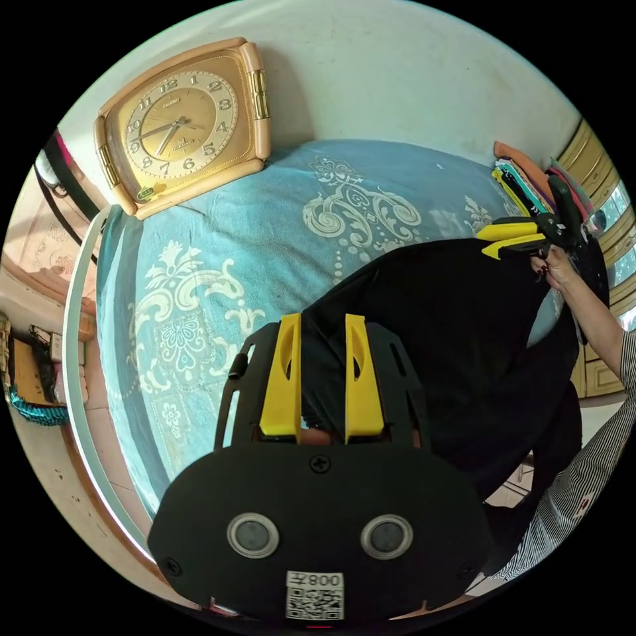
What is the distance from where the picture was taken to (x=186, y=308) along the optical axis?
307 mm

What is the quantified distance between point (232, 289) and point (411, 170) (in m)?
0.650

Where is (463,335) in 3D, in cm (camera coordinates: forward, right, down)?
(32.1, 29.5, 2.3)

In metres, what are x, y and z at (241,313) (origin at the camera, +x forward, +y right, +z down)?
(0.313, -0.141, -0.020)

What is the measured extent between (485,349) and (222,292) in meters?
0.564

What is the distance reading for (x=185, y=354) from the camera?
0.942ft

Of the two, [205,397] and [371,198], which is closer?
[205,397]

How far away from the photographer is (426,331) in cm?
31.3

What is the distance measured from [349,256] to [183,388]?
40.5cm

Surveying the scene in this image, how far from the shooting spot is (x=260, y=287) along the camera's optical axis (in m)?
0.326

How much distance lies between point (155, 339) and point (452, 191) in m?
0.943

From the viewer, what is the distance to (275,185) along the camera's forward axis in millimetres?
389

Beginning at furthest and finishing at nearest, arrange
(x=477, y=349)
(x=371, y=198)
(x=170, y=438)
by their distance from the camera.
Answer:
(x=371, y=198)
(x=477, y=349)
(x=170, y=438)

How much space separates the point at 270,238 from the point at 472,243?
527 mm

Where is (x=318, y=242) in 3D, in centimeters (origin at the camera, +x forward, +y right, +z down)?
(35.8, -0.4, -16.5)

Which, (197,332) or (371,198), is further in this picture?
(371,198)

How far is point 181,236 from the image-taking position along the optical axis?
343mm

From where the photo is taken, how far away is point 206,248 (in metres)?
0.339

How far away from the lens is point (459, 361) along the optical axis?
30.8 cm

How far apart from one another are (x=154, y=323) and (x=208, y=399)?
0.662 ft

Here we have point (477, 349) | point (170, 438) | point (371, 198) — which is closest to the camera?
point (170, 438)

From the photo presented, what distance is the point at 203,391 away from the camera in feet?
0.904
